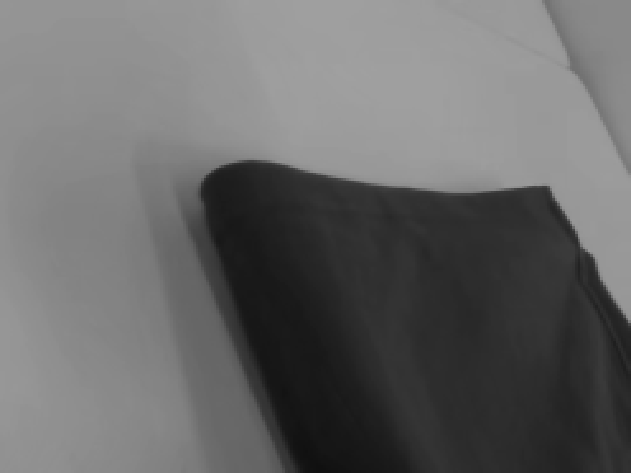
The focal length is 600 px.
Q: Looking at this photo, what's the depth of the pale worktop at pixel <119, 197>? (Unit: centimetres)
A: 19.2 cm
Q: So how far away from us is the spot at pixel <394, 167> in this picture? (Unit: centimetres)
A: 32.1 cm
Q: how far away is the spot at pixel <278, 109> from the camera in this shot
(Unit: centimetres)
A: 27.0 cm
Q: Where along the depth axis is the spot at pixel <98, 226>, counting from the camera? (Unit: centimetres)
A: 18.2 cm
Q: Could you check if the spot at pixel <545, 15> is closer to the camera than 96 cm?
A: yes
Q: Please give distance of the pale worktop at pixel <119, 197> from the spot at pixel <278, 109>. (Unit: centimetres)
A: 10.1 cm
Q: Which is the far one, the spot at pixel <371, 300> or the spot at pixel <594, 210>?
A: the spot at pixel <594, 210>
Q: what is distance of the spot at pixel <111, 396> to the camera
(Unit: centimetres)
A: 16.4 cm
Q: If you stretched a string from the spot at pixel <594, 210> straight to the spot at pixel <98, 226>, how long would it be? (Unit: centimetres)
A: 46.6 cm
